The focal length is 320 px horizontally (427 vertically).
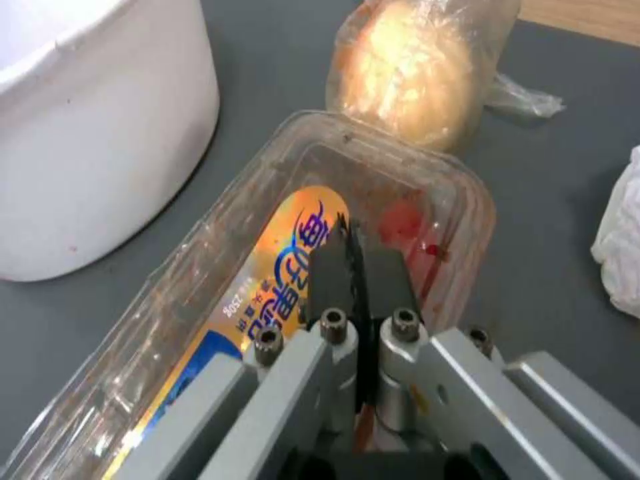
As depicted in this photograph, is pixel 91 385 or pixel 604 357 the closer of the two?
pixel 604 357

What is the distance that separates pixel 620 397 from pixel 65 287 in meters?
0.267

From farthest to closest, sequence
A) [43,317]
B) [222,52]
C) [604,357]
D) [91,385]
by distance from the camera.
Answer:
1. [222,52]
2. [43,317]
3. [91,385]
4. [604,357]

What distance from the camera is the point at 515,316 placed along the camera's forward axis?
0.134 m

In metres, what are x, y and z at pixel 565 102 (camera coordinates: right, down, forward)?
(0.139, -0.058, 0.182)

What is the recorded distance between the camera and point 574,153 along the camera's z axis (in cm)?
16.2

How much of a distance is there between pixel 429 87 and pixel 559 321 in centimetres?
10.0

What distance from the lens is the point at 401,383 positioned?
8.9 centimetres

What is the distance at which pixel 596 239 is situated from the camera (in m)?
0.134

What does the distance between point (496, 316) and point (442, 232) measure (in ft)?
0.116

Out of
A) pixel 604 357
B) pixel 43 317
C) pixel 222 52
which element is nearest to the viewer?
pixel 604 357

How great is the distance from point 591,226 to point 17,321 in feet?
0.983

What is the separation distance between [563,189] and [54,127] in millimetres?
244

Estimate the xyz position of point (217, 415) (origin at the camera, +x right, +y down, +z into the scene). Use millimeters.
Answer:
(-22, 28, 67)

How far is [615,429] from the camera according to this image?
0.201 ft

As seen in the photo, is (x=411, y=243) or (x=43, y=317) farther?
(x=43, y=317)

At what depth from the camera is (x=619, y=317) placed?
126 mm

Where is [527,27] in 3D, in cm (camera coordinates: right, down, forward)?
(14.6, -11.1, 22.6)

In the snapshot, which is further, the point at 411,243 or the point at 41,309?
the point at 41,309

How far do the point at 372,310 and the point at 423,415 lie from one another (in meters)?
0.025

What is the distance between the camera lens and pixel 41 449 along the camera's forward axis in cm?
13.8

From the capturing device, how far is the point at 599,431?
61 millimetres

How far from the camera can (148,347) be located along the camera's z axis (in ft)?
0.494
